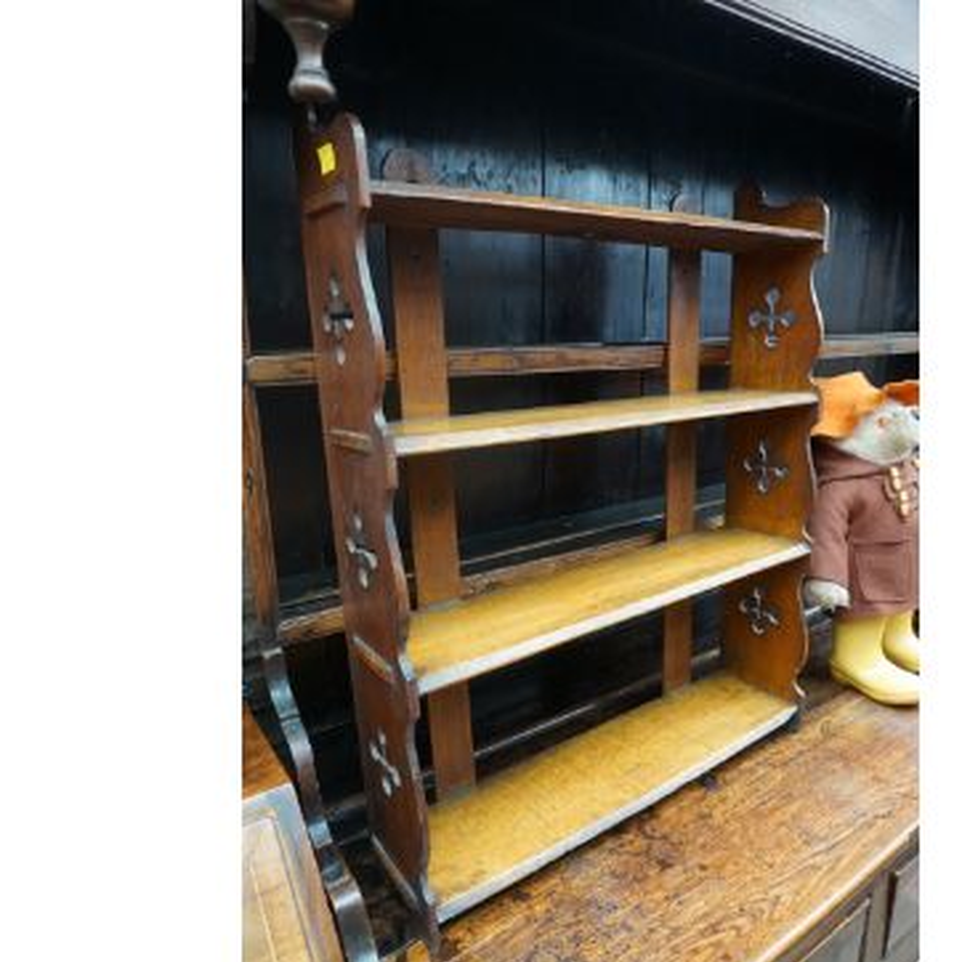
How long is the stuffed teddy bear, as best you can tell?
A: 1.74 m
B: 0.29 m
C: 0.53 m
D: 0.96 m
C
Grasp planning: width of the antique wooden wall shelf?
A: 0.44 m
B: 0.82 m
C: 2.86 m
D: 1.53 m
B
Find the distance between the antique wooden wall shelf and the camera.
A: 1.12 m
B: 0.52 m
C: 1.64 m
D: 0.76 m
A
